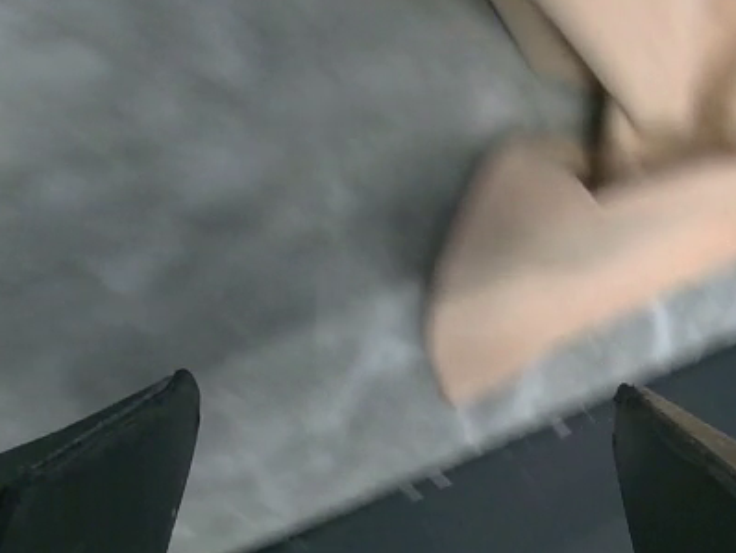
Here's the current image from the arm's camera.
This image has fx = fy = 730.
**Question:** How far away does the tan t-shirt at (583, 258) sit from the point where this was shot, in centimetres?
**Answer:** 21.7 centimetres

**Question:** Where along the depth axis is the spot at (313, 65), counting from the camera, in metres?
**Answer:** 0.167 metres

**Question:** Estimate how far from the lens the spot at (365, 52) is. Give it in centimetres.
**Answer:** 17.1 centimetres

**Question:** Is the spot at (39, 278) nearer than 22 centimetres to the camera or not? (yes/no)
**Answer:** Yes

